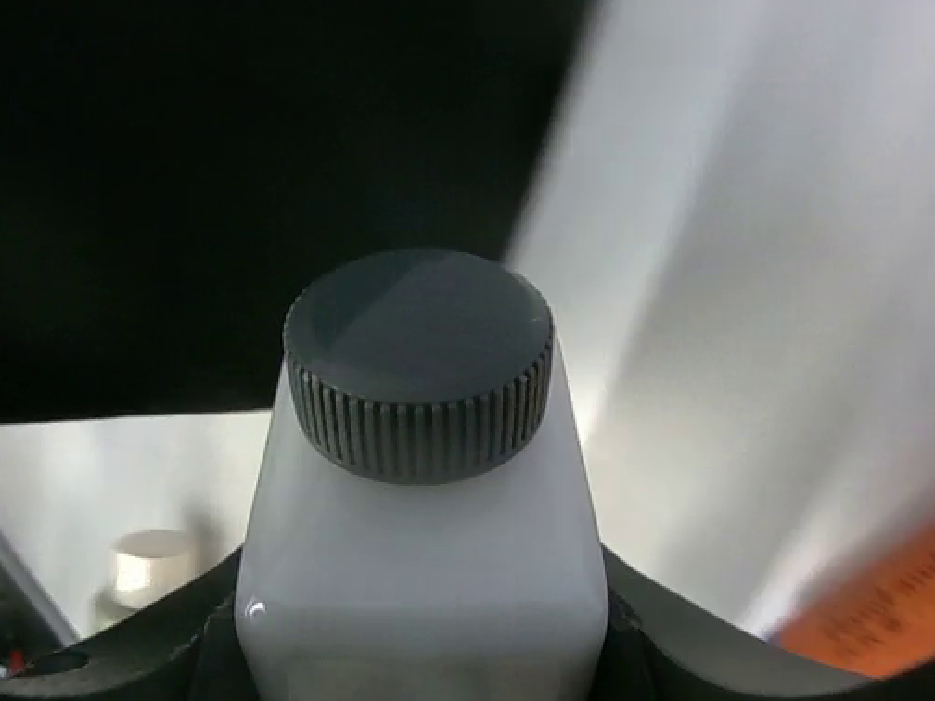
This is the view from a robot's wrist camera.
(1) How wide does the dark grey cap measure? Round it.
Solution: 3cm.
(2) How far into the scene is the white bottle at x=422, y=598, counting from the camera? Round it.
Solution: 8cm.
